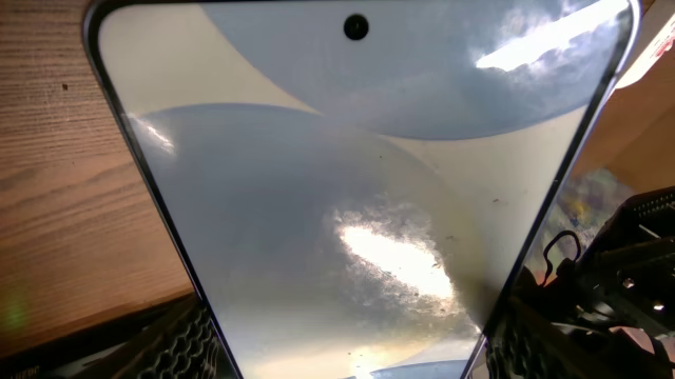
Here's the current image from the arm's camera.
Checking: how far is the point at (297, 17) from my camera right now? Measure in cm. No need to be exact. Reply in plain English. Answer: It's 5 cm away.
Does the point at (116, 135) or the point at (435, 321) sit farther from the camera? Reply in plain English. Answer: I'd go with the point at (116, 135).
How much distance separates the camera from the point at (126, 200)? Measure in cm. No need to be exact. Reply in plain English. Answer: I'd estimate 23 cm.
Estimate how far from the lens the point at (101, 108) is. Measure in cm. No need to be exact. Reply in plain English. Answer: 18 cm from the camera.
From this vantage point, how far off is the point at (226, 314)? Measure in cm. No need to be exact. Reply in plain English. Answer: About 9 cm from the camera.
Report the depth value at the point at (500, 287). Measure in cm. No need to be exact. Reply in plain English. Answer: 9 cm, roughly.
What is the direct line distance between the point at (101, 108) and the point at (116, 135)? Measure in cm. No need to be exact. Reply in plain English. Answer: My estimate is 2 cm.
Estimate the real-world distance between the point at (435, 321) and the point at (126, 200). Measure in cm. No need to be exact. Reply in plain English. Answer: My estimate is 22 cm.
